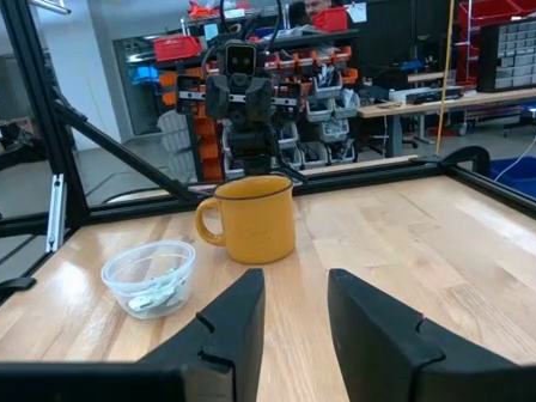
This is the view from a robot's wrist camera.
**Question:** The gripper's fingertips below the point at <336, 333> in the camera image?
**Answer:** No.

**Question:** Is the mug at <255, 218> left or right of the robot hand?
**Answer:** Measured against the claw, the mug at <255, 218> lies left.

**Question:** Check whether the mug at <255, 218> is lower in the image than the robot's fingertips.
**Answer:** No.

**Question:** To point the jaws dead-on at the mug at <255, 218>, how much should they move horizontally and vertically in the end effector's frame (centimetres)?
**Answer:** Aligning the claw with the mug at <255, 218> in the gripper frame takes 1 centimetre left and 11 centimetres down.

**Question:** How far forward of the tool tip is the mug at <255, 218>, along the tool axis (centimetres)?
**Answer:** Measured along the approach axis, the fingertips are short of the mug at <255, 218> by 35 centimetres.

